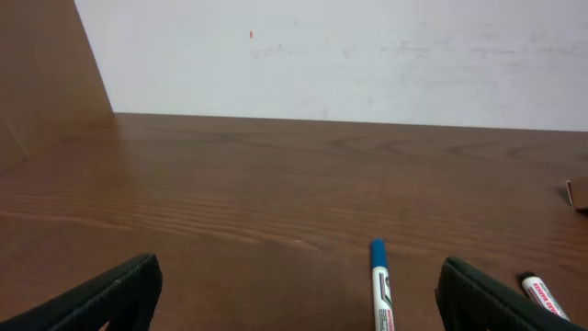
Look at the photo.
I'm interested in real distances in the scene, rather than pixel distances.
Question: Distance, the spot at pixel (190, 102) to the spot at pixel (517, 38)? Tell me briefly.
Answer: About 0.634 metres apart.

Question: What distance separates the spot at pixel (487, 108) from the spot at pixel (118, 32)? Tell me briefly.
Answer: 0.754 metres or so.

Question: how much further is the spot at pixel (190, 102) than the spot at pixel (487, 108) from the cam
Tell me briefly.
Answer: About 0.120 metres.

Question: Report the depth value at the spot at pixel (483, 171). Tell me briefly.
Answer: Roughly 0.444 metres from the viewpoint.

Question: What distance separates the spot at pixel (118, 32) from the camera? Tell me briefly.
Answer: Approximately 0.621 metres.

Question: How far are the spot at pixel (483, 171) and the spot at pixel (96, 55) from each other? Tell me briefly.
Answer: Somewhere around 0.800 metres.

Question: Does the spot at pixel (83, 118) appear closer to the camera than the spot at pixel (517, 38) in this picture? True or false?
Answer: false

